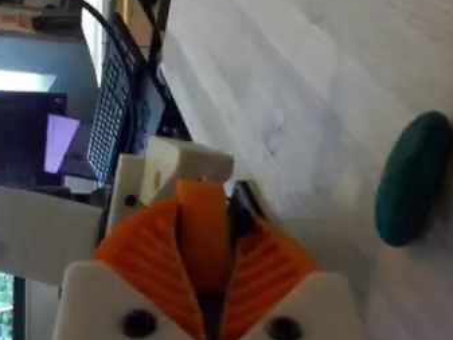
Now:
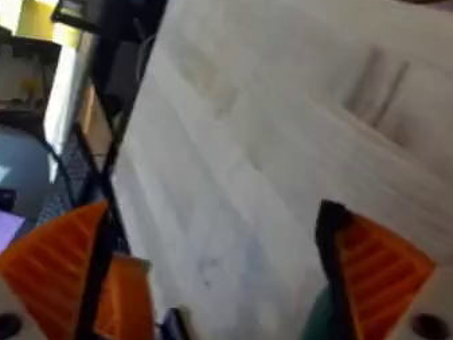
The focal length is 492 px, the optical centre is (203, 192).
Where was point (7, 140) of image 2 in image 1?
[49, 47]
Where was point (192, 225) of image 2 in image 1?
[251, 96]
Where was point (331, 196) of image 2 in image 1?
[403, 37]
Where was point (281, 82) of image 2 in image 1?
out of view
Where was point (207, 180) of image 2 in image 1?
[263, 47]
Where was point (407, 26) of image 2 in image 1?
out of view
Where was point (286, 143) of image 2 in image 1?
out of view
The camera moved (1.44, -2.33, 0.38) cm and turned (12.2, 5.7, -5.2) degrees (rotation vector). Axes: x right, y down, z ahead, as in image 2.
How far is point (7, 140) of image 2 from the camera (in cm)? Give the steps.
In image 1: (49, 47)
Lens distortion: small
Corrected for the turn = (49, 47) rotated by (-12.2, -5.7, 5.2) degrees = (10, 137)
Disparity in x = 10 - 7 = 3 px, too small to triangulate
Estimated depth ≈ 318.6 cm
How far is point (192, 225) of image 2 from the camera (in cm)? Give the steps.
In image 1: (251, 96)
Lens distortion: small
Corrected for the turn = (251, 96) rotated by (-12.2, -5.7, 5.2) degrees = (205, 205)
Disparity in y = 205 - 225 = -20 px
Pixels from centre = 205 - 192 = 13 px
Depth = (focal length * move down - pixels from centre * move ahead) / disparity = (492 * (-2.33) - 13 * 0.38) / (-20) = (-1146.36 - 4.94) / (-20) = -1151.3 / (-20) = 57.6 cm
